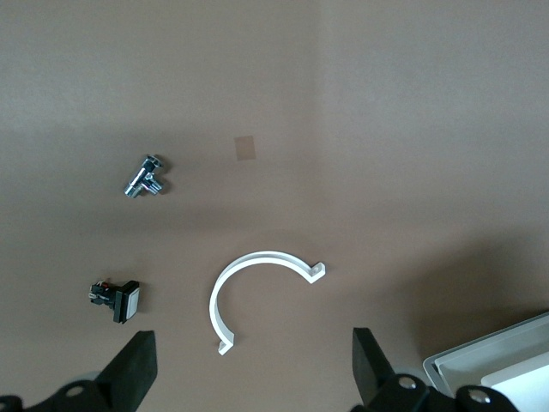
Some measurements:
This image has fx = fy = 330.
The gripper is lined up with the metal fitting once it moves 6.2 inches to the left and 3.1 inches up.
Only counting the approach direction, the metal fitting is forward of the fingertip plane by 10.2 inches.
